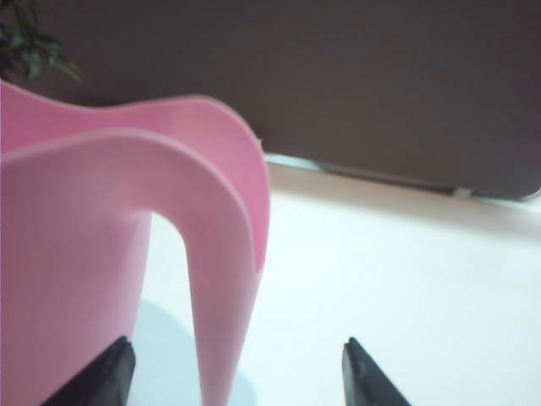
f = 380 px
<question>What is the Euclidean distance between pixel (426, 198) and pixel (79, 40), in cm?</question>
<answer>That's roughly 60.5 centimetres.</answer>
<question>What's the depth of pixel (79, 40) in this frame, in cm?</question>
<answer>Somewhere near 61.6 centimetres.</answer>
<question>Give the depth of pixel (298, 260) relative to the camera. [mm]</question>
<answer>About 429 millimetres from the camera.</answer>
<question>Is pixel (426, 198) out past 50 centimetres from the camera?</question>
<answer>Yes</answer>
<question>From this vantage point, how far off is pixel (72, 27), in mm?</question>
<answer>608 millimetres.</answer>
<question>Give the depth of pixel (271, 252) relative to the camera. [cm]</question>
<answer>Somewhere near 43.7 centimetres.</answer>
